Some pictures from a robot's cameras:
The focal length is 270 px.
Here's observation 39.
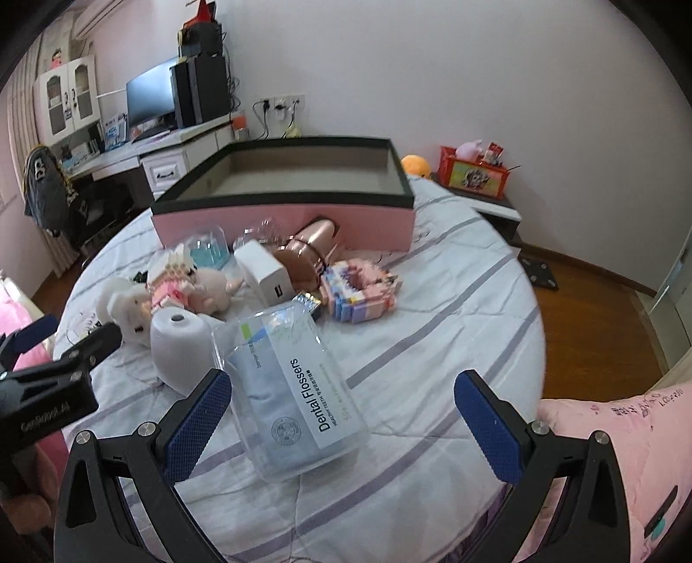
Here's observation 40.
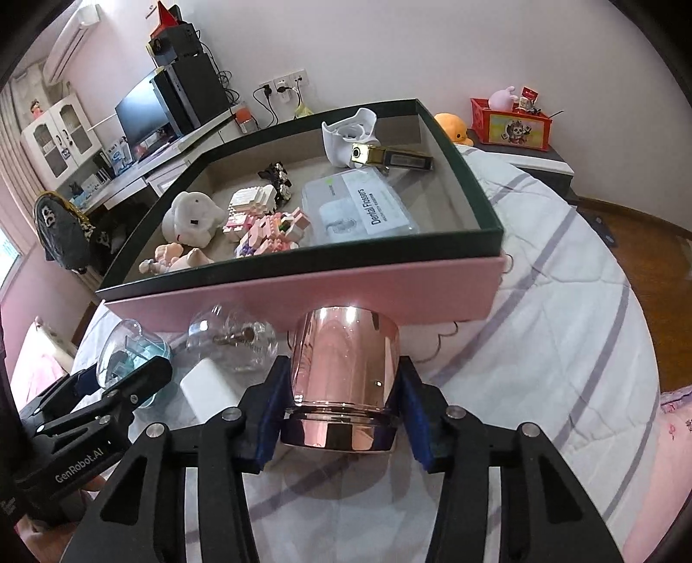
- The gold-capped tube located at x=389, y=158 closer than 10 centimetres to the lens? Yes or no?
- No
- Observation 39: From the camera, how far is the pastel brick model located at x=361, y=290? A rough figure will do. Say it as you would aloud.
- Nineteen centimetres
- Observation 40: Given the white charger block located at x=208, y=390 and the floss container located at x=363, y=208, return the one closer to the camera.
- The white charger block
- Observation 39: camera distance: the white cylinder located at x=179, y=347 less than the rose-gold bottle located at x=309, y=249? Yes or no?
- Yes
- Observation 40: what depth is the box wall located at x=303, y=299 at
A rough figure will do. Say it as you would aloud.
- Twelve centimetres
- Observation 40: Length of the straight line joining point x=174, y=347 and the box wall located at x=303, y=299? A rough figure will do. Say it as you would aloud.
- Twelve centimetres
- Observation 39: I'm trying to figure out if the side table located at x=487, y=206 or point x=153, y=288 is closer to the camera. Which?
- Point x=153, y=288
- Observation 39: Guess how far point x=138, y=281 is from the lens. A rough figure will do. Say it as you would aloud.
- Twenty-one centimetres
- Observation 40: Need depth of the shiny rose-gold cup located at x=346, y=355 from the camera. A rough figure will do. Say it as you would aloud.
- Nine centimetres
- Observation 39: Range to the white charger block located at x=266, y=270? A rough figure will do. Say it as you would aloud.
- Eighteen centimetres
